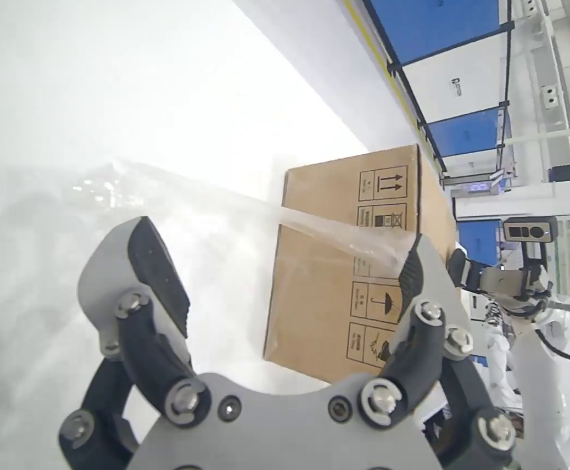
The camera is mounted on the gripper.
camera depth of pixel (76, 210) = 17 centimetres
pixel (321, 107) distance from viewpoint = 42 centimetres
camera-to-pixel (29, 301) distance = 15 centimetres
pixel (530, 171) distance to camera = 623 centimetres
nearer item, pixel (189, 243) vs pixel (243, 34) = Pixel (189, 243)
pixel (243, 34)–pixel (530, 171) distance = 874 centimetres
